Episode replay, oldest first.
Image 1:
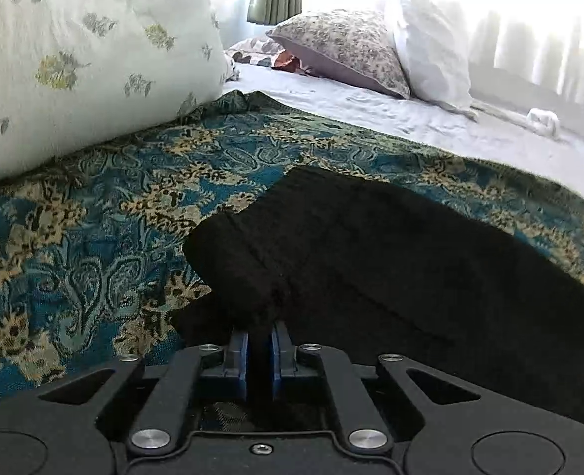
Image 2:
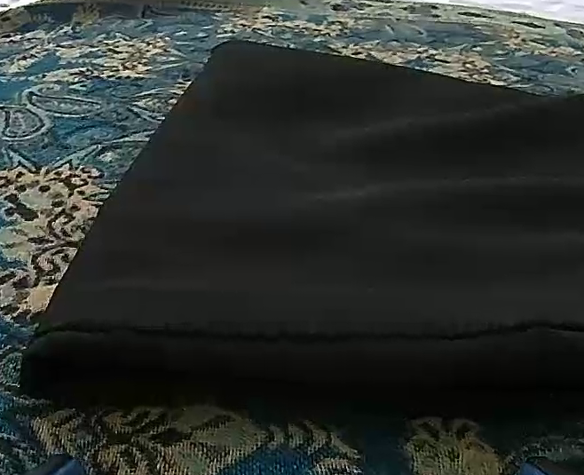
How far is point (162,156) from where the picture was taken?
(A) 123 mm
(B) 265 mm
(B)
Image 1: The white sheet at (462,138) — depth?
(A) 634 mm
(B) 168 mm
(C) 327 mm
(A)
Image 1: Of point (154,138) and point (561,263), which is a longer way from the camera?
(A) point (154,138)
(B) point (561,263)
(A)
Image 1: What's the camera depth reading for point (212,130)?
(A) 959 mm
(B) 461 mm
(B)
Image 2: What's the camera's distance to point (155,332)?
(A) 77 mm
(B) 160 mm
(B)
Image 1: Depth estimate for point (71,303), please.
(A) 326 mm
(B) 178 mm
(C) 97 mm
(B)
